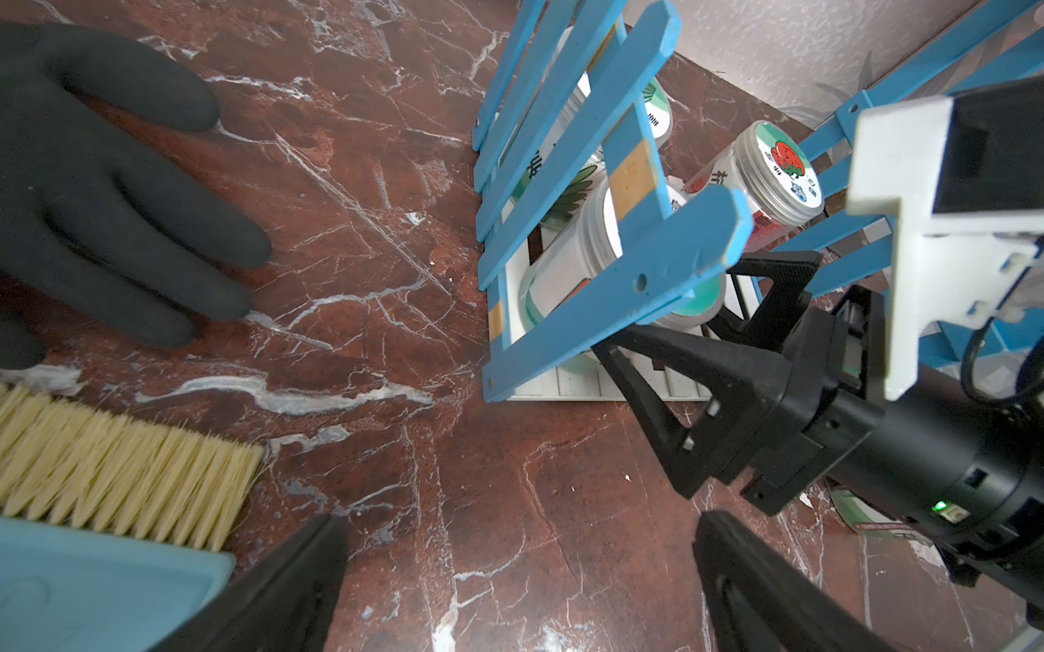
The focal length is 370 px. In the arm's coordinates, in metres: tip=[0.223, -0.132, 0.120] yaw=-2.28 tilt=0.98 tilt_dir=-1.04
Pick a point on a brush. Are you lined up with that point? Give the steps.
Brush: at (103, 471)
Spot straight below the gripper: (423, 519)
Offset right in the picture: about -0.125 m
Offset up in the picture: about 0.017 m
Picture right, in the arm's axes = (cos(yaw), sin(yaw)) = (cos(-2.28), sin(-2.28)) = (-0.651, -0.759)
Picture up, in the arm's axes = (-sin(yaw), cos(yaw)) = (0.759, -0.651)
Move = offset right * picture right + offset up * picture up = -0.125 * (-0.651, -0.759) + 0.017 * (0.759, -0.651) = (0.094, 0.084) m
Goal = tip + move = (0.223, -0.132) + (0.094, 0.084) = (0.317, -0.048) m
Distance to move = sqrt(0.094^2 + 0.084^2) = 0.126 m
Lined up (within 0.02 m)? 0.126 >= 0.02, so no
